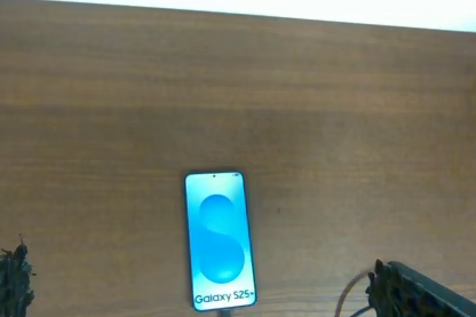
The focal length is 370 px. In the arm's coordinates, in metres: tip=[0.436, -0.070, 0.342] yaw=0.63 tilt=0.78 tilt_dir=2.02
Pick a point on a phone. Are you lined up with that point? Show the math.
Phone: at (219, 230)
Where the gripper would land, going straight down: (150, 268)
Offset right in the picture: about 0.079 m
Offset up in the picture: about 0.044 m
Picture right, in the arm's axes = (cos(yaw), sin(yaw)) = (cos(0.63), sin(0.63)) = (0.808, 0.589)
Picture up, in the arm's axes = (-sin(yaw), cos(yaw)) = (-0.589, 0.808)
Move = offset right * picture right + offset up * picture up = 0.079 * (0.808, 0.589) + 0.044 * (-0.589, 0.808) = (0.038, 0.082) m
Goal = tip + move = (0.436, -0.070) + (0.038, 0.082) = (0.474, 0.012) m
Length of the move = sqrt(0.038^2 + 0.082^2) = 0.090 m
Lined up (within 0.02 m)? 0.090 >= 0.02, so no
